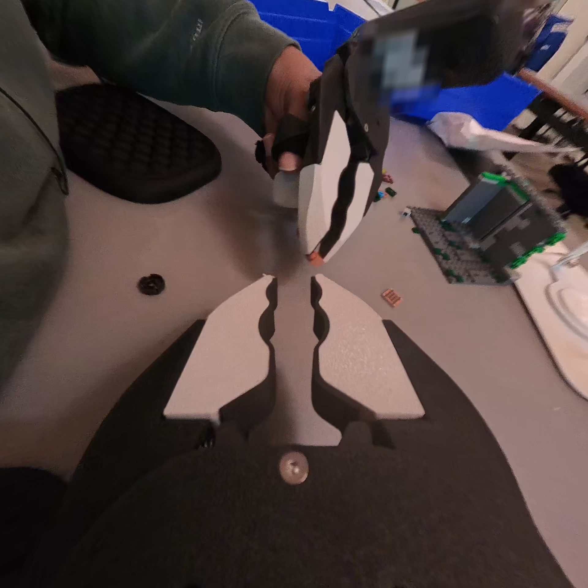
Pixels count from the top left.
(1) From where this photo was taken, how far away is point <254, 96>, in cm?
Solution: 22.2cm.
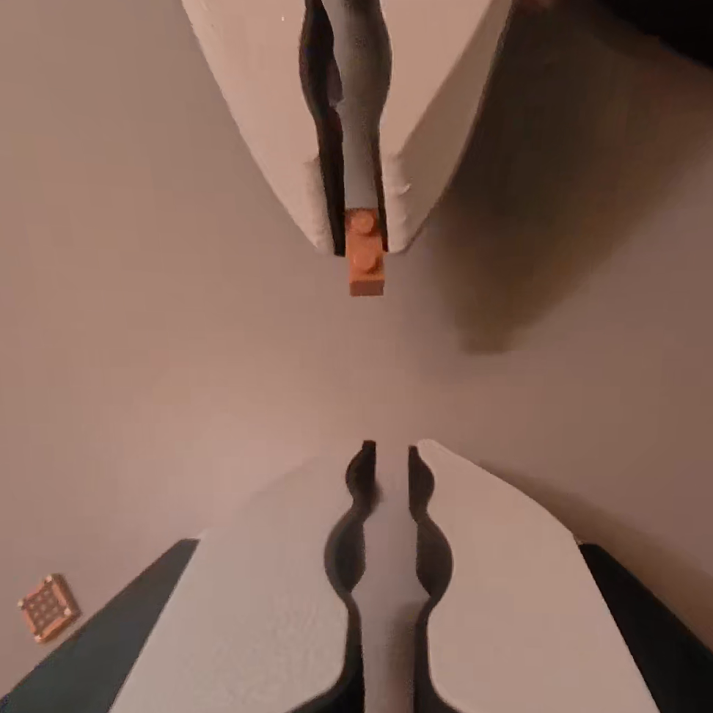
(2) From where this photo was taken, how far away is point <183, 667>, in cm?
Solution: 6.8cm.
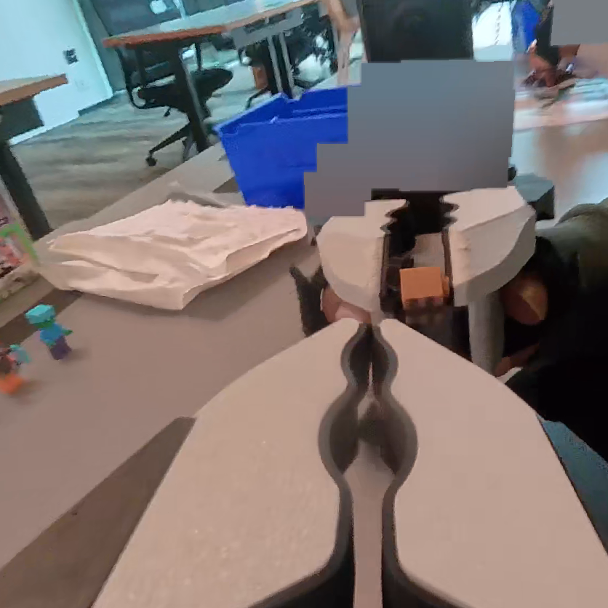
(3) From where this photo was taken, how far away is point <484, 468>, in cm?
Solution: 8.1cm.
